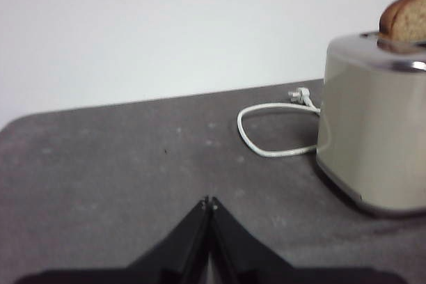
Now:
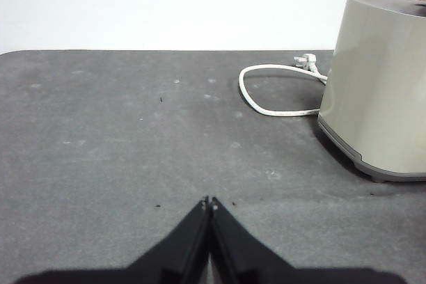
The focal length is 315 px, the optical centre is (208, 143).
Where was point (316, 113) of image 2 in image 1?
[314, 149]
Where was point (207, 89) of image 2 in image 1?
[208, 135]
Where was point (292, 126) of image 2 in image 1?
[292, 166]
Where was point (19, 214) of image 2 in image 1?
out of view
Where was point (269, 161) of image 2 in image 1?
[273, 206]
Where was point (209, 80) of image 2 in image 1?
[210, 125]
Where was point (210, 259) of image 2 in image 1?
on the gripper
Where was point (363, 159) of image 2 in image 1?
[363, 199]
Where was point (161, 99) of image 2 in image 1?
[165, 151]
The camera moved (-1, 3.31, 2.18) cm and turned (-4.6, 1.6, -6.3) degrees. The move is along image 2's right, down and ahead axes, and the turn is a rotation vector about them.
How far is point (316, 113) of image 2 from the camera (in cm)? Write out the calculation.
Match in image 1: (314, 149)
Lens distortion: small
With the camera's turn undone = (314, 149) rotated by (4.6, -1.6, 6.3) degrees = (304, 135)
Disparity in y = 135 - 113 = 22 px
Pixels from centre = 135 - 143 = -8 px
Depth = (focal length * move down - pixels from centre * move ahead) / disparity = (315 * 3.31 - (-8) * 2.18) / 22 = (1042.65 - (-17.44)) / 22 = 1060.09 / 22 = 48.2 cm
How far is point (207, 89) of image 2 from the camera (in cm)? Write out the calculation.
Match in image 1: (208, 135)
Lens distortion: small
With the camera's turn undone = (208, 135) rotated by (4.6, -1.6, 6.3) degrees = (201, 109)
Disparity in y = 109 - 89 = 20 px
Pixels from centre = 109 - 143 = -34 px
Depth = (focal length * move down - pixels from centre * move ahead) / disparity = (315 * 3.31 - (-34) * 2.18) / 20 = (1042.65 - (-74.12)) / 20 = 1116.77 / 20 = 55.8 cm
